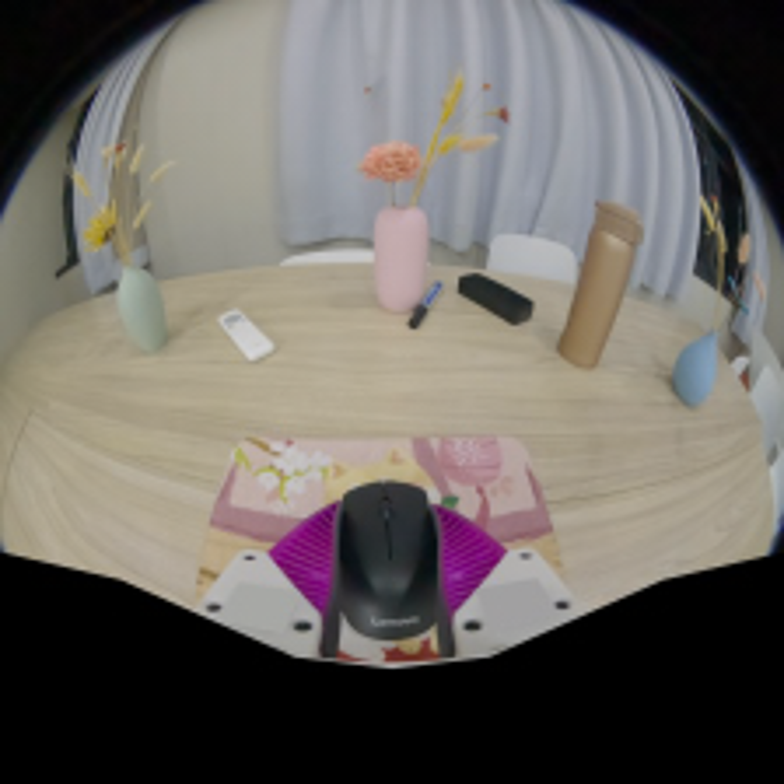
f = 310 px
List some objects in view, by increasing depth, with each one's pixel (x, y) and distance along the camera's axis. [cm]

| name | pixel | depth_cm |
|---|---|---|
| pink floral mouse pad | [271, 484] | 21.9 |
| brown bottle | [614, 239] | 23.4 |
| pink flower | [397, 159] | 25.3 |
| pink vase | [400, 232] | 33.5 |
| white remote control | [253, 344] | 34.6 |
| black case | [491, 295] | 42.4 |
| white chair | [537, 257] | 85.7 |

